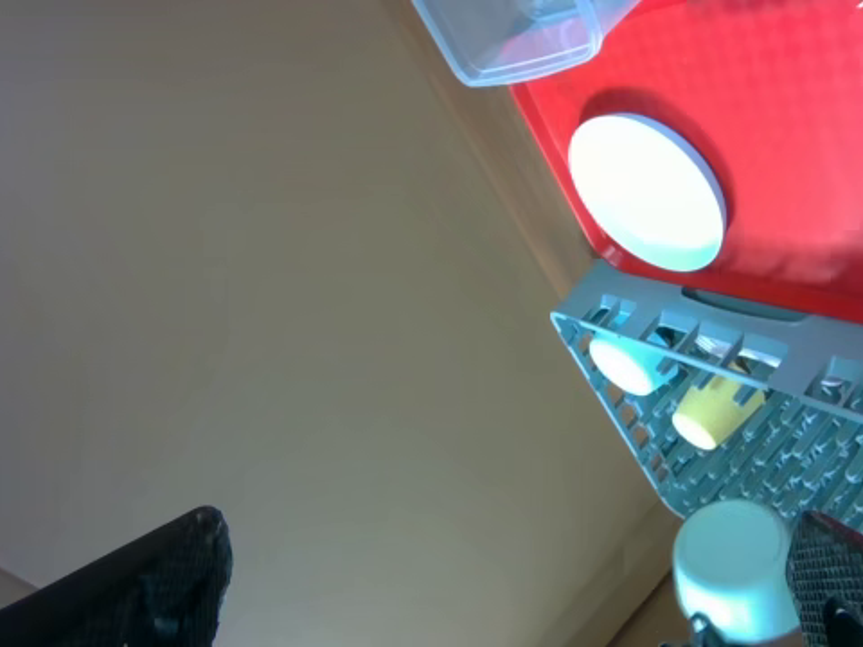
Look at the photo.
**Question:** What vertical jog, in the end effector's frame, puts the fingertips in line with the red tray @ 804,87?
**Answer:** Move the gripper 5.3cm up.

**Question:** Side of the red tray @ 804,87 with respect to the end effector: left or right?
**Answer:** I'm going with right.

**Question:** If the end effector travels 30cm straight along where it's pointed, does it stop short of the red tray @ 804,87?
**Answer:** yep

